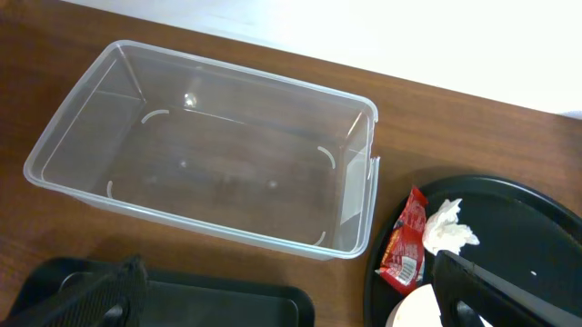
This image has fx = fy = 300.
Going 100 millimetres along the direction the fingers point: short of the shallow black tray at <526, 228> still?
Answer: yes
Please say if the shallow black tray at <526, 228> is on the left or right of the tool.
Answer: right
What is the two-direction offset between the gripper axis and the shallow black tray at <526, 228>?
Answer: right 322 millimetres / down 184 millimetres
